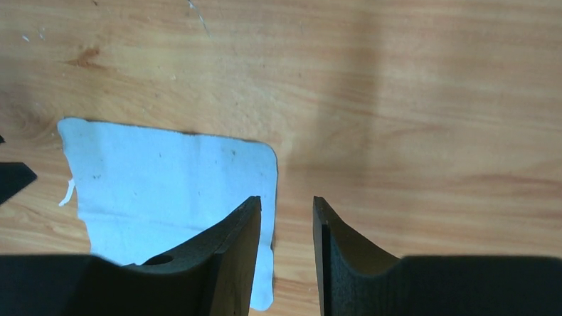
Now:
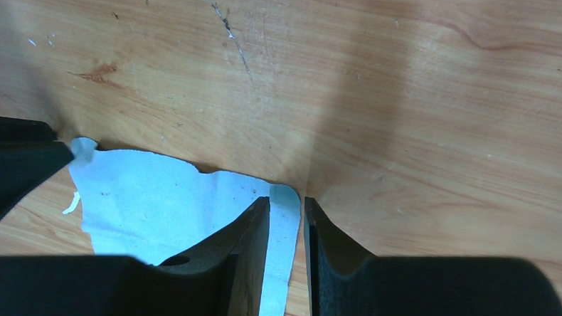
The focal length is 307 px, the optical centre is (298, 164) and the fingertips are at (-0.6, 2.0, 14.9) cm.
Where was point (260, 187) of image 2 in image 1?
[238, 147]
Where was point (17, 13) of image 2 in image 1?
[13, 14]
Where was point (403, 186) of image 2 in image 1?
[356, 121]
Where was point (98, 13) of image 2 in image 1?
[80, 3]
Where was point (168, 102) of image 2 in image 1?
[145, 75]
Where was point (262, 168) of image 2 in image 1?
[232, 125]
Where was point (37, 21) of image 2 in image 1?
[29, 18]
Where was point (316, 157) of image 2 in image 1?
[277, 106]
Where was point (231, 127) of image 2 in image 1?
[201, 90]
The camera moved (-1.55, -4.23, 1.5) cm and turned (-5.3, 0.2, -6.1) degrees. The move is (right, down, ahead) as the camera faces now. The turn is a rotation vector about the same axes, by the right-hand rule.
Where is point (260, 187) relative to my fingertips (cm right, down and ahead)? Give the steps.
Same point in image 1: (238, 147)
Lens distortion: small
Without the rotation = (238, 147) rotated by (5.3, -0.2, 6.1) degrees = (240, 112)
Parallax in y = 112 - 187 = -75 px
Pixels from centre = 112 - 164 = -52 px
Depth = (focal length * move down - pixels from centre * move ahead) / parallax = (307 * (-4.23) - (-52) * 1.5) / (-75) = (-1298.61 - (-78)) / (-75) = -1220.61 / (-75) = 16.3 cm
Right of the camera = (x - centre x) * depth / focal length = (260 - 298) * 16.3 / 307 = -2.0 cm
Down from the camera = (y - centre y) * depth / focal length = (187 - 164) * 16.3 / 307 = 1.2 cm
From the fingertips = (right, down, depth) - fingertips = (-2.0, 1.2, 16.3) - (-0.6, 2.0, 14.9) = (-1.4, -0.8, 1.4) cm
Between the fingers? maybe
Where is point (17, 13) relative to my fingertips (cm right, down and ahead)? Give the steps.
Same point in image 1: (13, 14)
Lens distortion: small
Without the rotation = (13, 14) rotated by (5.3, -0.2, 6.1) degrees = (15, -56)
Parallax in y = -56 - 13 = -69 px
Pixels from centre = -56 - 164 = -220 px
Depth = (focal length * move down - pixels from centre * move ahead) / parallax = (307 * (-4.23) - (-220) * 1.5) / (-69) = (-1298.61 - (-330)) / (-69) = -968.61 / (-69) = 14.0 cm
Right of the camera = (x - centre x) * depth / focal length = (17 - 298) * 14.0 / 307 = -12.8 cm
Down from the camera = (y - centre y) * depth / focal length = (13 - 164) * 14.0 / 307 = -6.9 cm
From the fingertips = (right, down, depth) - fingertips = (-12.8, -6.9, 14.0) - (-0.6, 2.0, 14.9) = (-12.2, -8.9, -0.9) cm
Between the fingers? no
